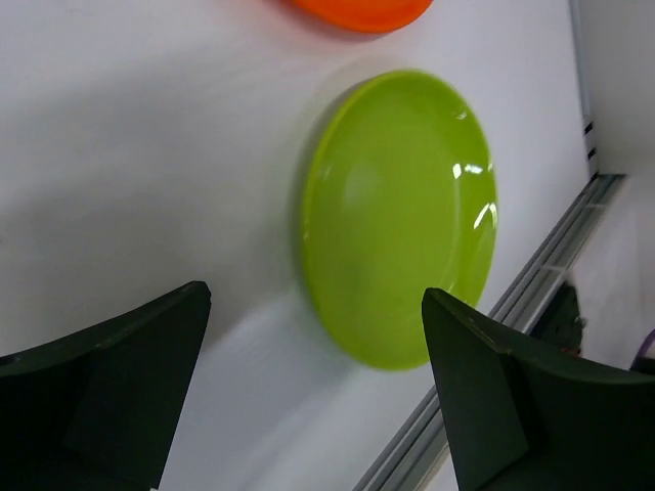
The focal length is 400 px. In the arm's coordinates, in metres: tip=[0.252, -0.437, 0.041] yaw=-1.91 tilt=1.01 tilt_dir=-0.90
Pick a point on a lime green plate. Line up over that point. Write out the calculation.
Lime green plate: at (401, 212)
Where the gripper would land: (271, 284)
Gap right in the image ≈ 0.078 m
Gap up in the image ≈ 0.032 m
Image right, in the arm's axes = (cos(yaw), sin(yaw)) = (cos(-1.91), sin(-1.91)) = (-0.333, -0.943)
Image up, in the arm's axes = (-sin(yaw), cos(yaw)) = (0.943, -0.333)
Move = gap right × image right + gap up × image up = 0.078 × (-0.333, -0.943) + 0.032 × (0.943, -0.333) = (0.004, -0.084) m
Goal = tip + move = (0.252, -0.437) + (0.004, -0.084) = (0.256, -0.521) m
Distance to move = √(0.004² + (-0.084)²) = 0.084 m
Lined up to begin with (within 0.02 m)? 0.084 ≥ 0.02, so no
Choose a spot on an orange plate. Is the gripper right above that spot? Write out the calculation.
Orange plate: at (362, 15)
Where the gripper would land: (271, 284)
Gap right in the image ≈ 0.037 m
Gap up in the image ≈ 0.117 m
Image right, in the arm's axes = (cos(yaw), sin(yaw)) = (cos(-1.91), sin(-1.91)) = (-0.333, -0.943)
Image up, in the arm's axes = (-sin(yaw), cos(yaw)) = (0.943, -0.333)
Move = gap right × image right + gap up × image up = 0.037 × (-0.333, -0.943) + 0.117 × (0.943, -0.333) = (0.098, -0.074) m
Goal = tip + move = (0.252, -0.437) + (0.098, -0.074) = (0.350, -0.511) m
Distance to move = √(0.098² + (-0.074)²) = 0.123 m
Lined up (within 0.02 m)? 0.123 ≥ 0.02, so no
